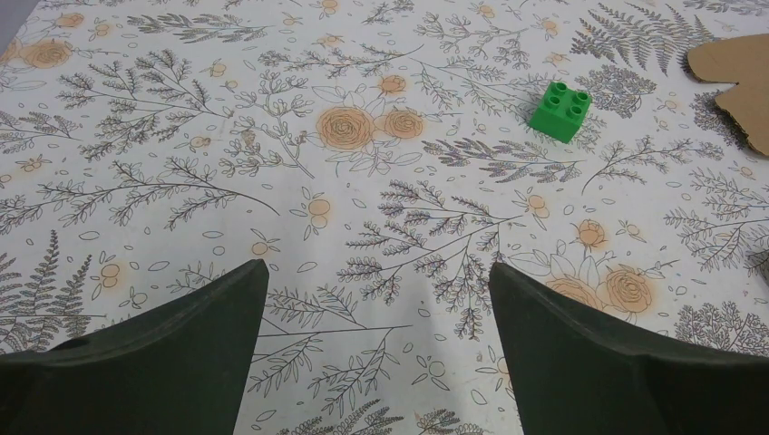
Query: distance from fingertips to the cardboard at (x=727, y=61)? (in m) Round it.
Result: About 0.39 m.
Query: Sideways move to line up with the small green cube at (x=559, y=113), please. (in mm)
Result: 121 mm to the right.
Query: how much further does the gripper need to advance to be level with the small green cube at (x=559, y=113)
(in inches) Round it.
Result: About 6 in.
